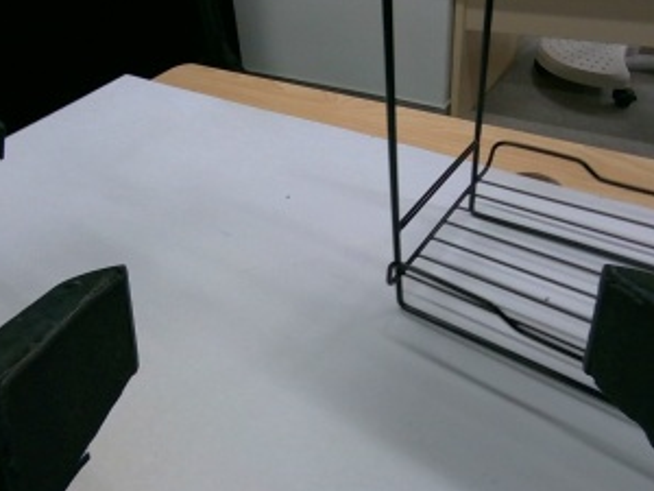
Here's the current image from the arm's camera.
Which of these two is further from the camera: the surface at (465, 9), the surface at (208, 363)? the surface at (465, 9)
Farther one, the surface at (223, 114) or the surface at (55, 332)? the surface at (223, 114)
How far would I have to move to get from the surface at (55, 332) to the surface at (567, 465) in a straight line? In centimeters, please. approximately 23.7 cm
Need depth of the surface at (223, 308) from the camera. In centimeters, please. approximately 32.1 cm
What distance separates the surface at (567, 465) from the camera? In centimeters, please. approximately 22.3 cm
depth of the surface at (524, 413)
In centimeters, please. approximately 24.4 cm
